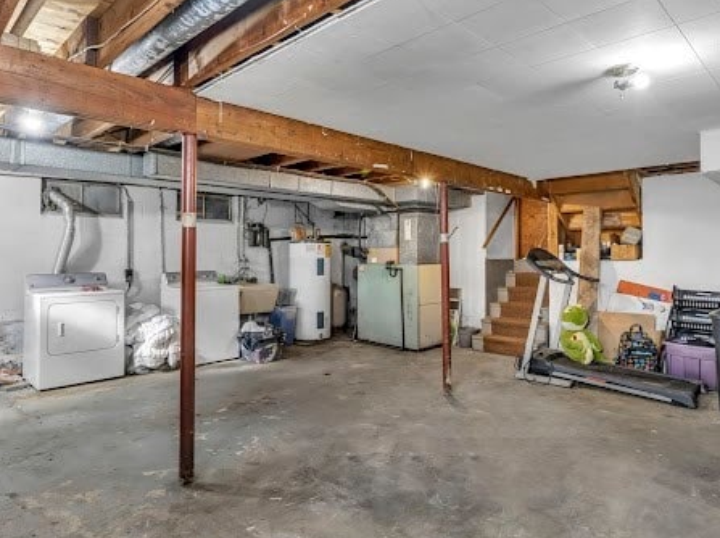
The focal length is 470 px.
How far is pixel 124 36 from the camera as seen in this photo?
2.27 metres

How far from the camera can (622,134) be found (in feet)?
12.4

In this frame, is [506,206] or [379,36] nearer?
[379,36]

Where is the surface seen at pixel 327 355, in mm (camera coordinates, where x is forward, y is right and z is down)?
(6226, -405, 1148)

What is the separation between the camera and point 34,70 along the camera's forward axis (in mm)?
2319

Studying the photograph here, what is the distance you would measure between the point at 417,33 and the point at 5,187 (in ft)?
16.4

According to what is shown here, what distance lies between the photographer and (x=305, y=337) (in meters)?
7.09

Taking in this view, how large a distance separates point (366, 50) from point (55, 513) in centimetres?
280

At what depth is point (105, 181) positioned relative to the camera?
17.4 ft

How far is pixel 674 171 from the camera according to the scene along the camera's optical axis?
16.7ft

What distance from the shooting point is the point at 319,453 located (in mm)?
3112

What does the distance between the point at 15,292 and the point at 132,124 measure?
3.67m

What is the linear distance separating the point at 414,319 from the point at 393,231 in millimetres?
1467

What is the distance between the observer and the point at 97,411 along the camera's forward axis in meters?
4.04

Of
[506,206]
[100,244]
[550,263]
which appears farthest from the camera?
[506,206]

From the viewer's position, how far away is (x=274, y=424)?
3.68 meters

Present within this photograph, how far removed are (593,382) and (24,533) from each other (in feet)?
14.5

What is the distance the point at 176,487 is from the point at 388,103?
267 cm

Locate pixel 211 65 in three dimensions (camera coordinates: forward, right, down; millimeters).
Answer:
(2589, -772, -1072)

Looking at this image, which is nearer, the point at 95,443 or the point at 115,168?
the point at 95,443

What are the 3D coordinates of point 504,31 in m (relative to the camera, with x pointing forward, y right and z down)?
(2.10, 0.65, -1.05)

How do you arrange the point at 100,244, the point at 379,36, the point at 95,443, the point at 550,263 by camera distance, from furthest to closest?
the point at 100,244
the point at 550,263
the point at 95,443
the point at 379,36

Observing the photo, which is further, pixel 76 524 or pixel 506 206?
pixel 506 206
